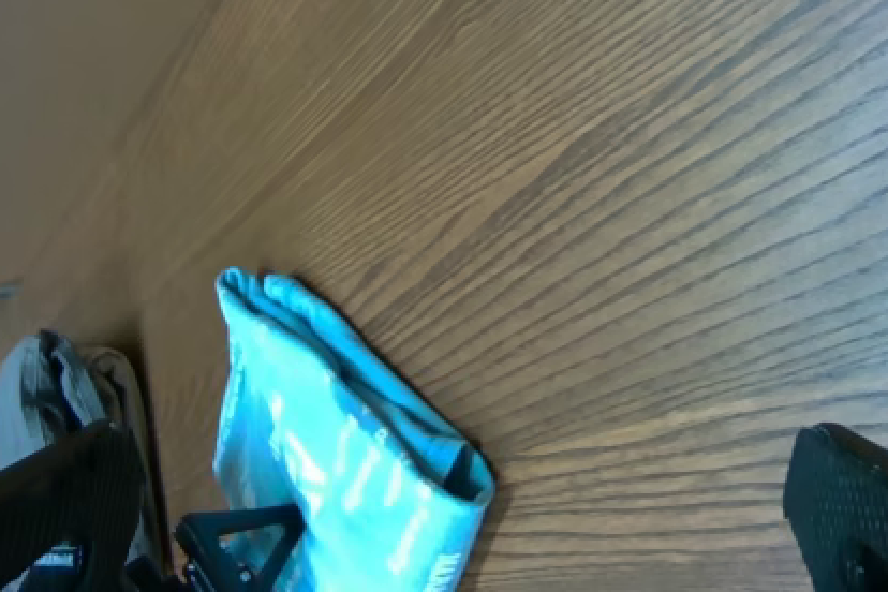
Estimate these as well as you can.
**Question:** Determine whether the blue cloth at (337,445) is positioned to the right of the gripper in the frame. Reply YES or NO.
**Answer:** NO.

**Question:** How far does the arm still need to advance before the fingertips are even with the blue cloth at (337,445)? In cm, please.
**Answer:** Roughly 22.8 cm.

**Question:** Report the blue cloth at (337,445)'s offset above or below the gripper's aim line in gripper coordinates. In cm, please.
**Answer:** Down 21.6 cm.

